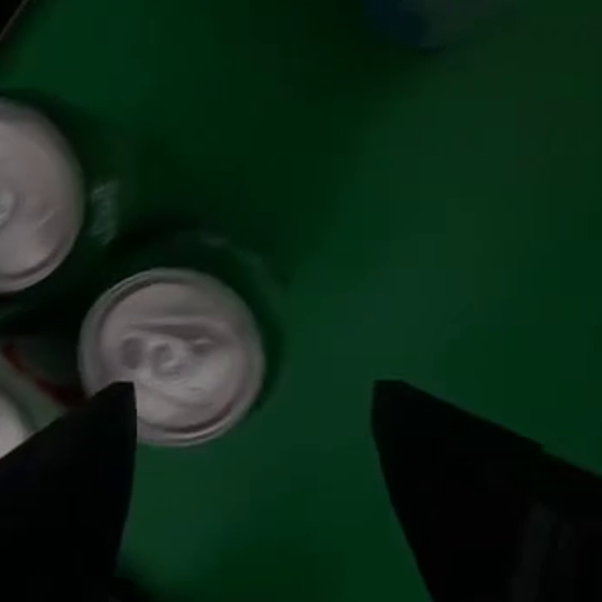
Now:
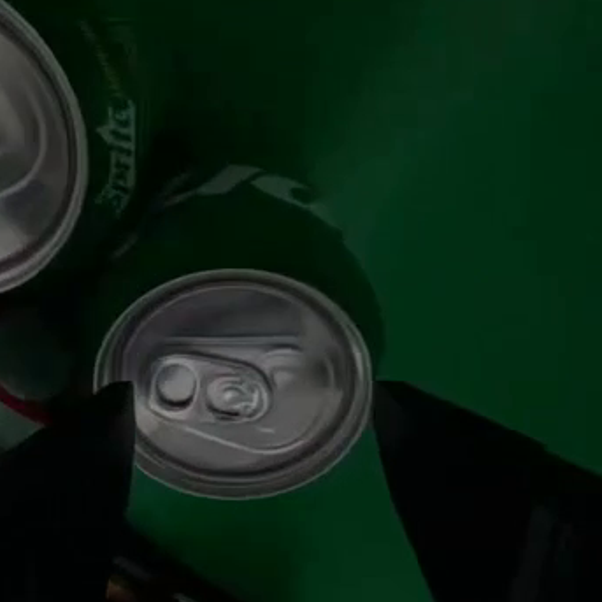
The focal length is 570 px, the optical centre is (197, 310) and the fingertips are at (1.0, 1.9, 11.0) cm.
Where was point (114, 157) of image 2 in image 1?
[102, 210]
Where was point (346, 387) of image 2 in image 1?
[244, 354]
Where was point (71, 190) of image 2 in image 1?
[73, 225]
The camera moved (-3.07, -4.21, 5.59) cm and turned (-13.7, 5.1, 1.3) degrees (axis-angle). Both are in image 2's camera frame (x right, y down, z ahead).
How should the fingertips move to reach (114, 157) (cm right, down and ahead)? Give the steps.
Match in image 1: (102, 210)
Lens distortion: small
Without the rotation = (102, 210) rotated by (13.7, -5.1, -1.3) degrees = (35, 60)
Parallax in y = 60 - 157 = -97 px
Pixels from centre = 60 - 310 = -250 px
Depth = (focal length * move down - pixels from centre * move ahead) / parallax = (570 * (-4.21) - (-250) * 5.59) / (-97) = (-2399.7 - (-1397.5)) / (-97) = -1002.2 / (-97) = 10.3 cm
Right of the camera = (x - centre x) * depth / focal length = (114 - 197) * 10.3 / 570 = -1.5 cm
Down from the camera = (y - centre y) * depth / focal length = (157 - 310) * 10.3 / 570 = -2.8 cm
Offset = (right, down, depth) - fingertips = (-1.5, -2.8, 10.3) - (1.0, 1.9, 11.0) = (-2.5, -4.7, -0.7) cm
Would the fingertips close on that exact spot? no
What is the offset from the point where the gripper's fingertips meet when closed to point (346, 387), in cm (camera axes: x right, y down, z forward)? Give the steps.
Match in image 1: (244, 354)
Lens distortion: small
Without the rotation = (244, 354) rotated by (13.7, -5.1, -1.3) degrees = (193, 216)
Parallax in y = 216 - 387 = -171 px
Pixels from centre = 216 - 310 = -94 px
Depth = (focal length * move down - pixels from centre * move ahead) / parallax = (570 * (-4.21) - (-94) * 5.59) / (-171) = (-2399.7 - (-525.46)) / (-171) = -1874.24 / (-171) = 11.0 cm
Right of the camera = (x - centre x) * depth / focal length = (346 - 197) * 11.0 / 570 = 2.9 cm
Down from the camera = (y - centre y) * depth / focal length = (387 - 310) * 11.0 / 570 = 1.5 cm
Offset = (right, down, depth) - fingertips = (2.9, 1.5, 11.0) - (1.0, 1.9, 11.0) = (1.9, -0.4, 0.0) cm
Would the fingertips close on that exact spot? yes
